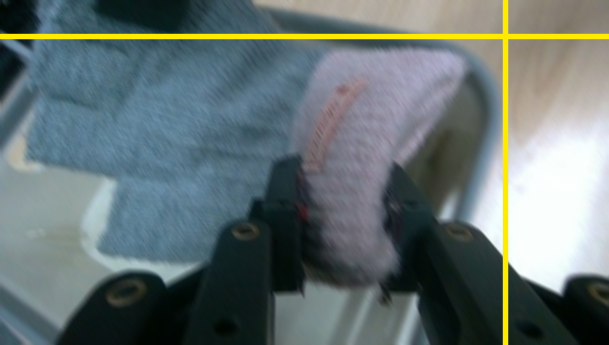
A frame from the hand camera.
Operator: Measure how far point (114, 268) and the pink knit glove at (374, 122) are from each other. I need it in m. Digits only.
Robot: 0.230
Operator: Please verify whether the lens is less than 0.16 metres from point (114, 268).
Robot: no
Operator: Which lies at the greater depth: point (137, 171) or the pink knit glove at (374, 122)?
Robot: point (137, 171)
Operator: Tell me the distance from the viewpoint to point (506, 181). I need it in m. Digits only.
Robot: 0.192
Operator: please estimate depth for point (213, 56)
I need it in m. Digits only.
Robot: 0.128
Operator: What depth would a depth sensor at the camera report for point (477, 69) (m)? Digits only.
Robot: 0.219
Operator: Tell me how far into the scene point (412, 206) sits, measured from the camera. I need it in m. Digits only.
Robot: 0.077
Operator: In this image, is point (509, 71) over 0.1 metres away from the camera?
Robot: yes
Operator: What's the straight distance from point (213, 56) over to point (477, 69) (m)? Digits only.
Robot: 0.186
